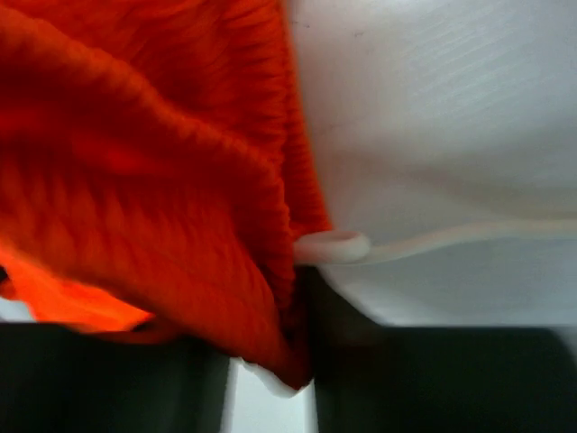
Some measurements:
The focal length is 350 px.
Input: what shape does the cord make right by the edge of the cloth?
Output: it curls into a small rounded loop or knot.
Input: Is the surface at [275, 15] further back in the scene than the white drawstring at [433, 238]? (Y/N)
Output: N
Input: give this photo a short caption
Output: gripper holding bright fabric by a cord
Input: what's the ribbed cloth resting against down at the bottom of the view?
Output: the dark gripper fingers
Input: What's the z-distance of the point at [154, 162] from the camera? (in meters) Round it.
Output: 0.09 metres
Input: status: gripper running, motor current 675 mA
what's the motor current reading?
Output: the motor current is 675 mA.
